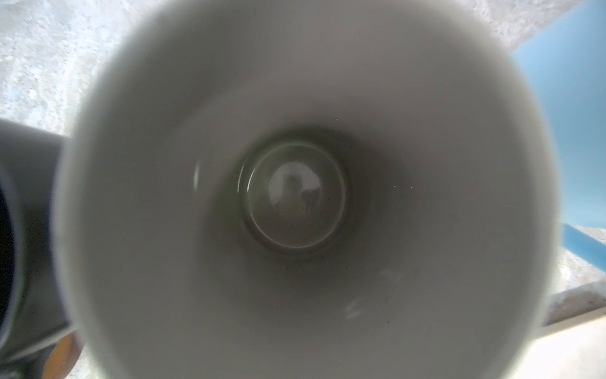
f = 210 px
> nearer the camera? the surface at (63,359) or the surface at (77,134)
The surface at (77,134).
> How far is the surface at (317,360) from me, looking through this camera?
About 63 millimetres.
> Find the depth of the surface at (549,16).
About 170 millimetres.
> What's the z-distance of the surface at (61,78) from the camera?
About 160 millimetres.
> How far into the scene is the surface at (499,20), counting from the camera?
About 169 millimetres.
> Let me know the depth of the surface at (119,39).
About 161 millimetres.
